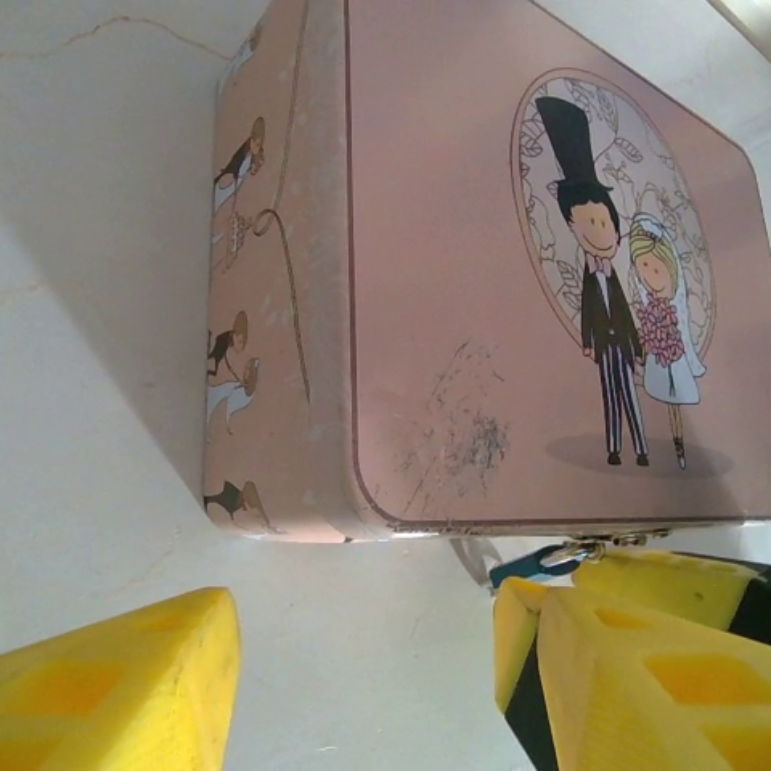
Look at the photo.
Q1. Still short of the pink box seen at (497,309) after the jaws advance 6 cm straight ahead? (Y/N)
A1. Y

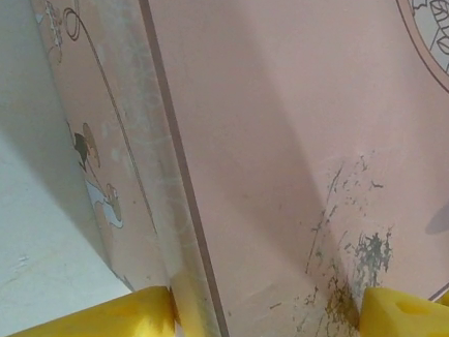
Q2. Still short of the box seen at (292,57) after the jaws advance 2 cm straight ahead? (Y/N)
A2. N

